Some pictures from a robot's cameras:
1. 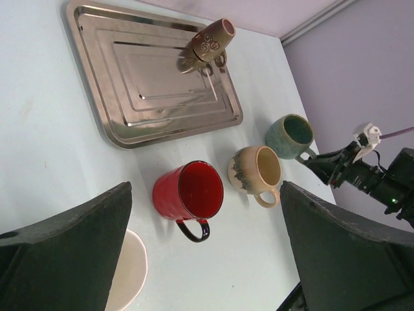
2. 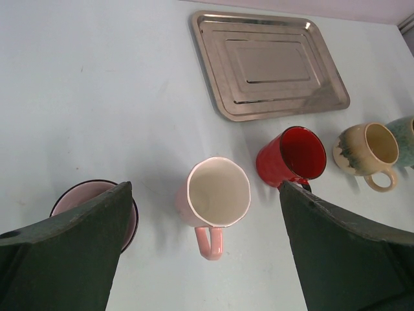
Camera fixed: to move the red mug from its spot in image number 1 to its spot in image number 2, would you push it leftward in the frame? no
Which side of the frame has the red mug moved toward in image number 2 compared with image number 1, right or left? right
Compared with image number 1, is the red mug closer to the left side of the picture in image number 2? no
